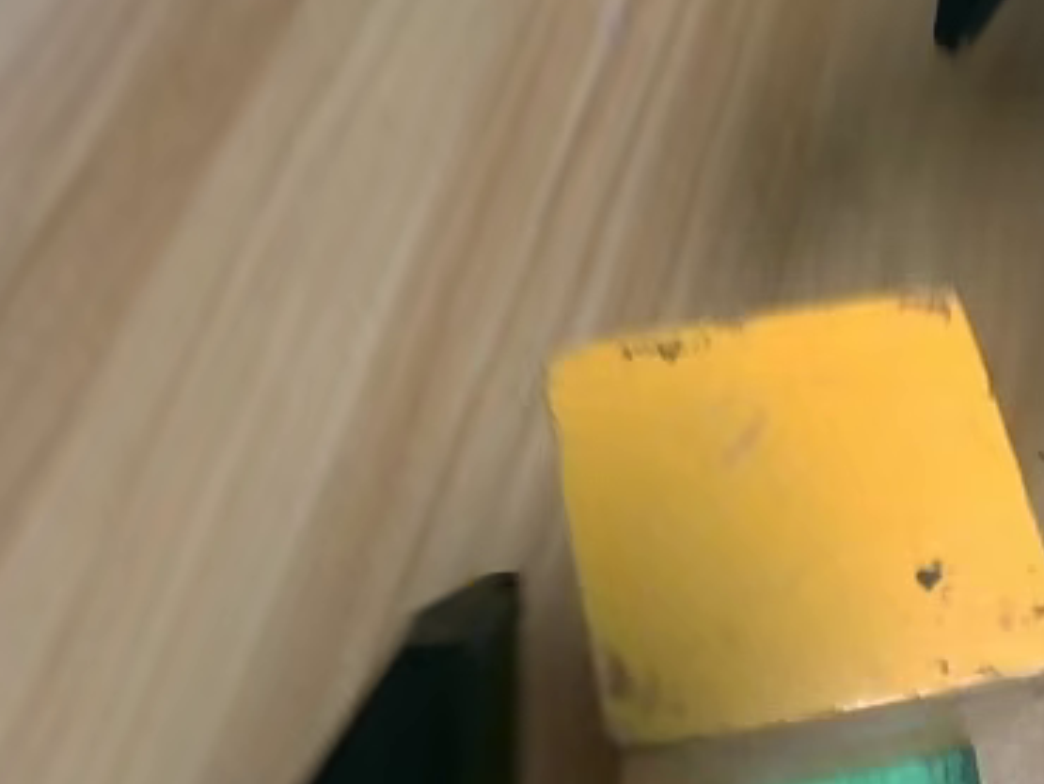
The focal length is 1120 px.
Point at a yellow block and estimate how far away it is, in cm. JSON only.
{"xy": [808, 542], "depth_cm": 10.4}
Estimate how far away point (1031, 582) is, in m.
0.101
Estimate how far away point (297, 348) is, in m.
0.237
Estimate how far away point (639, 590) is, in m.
0.104
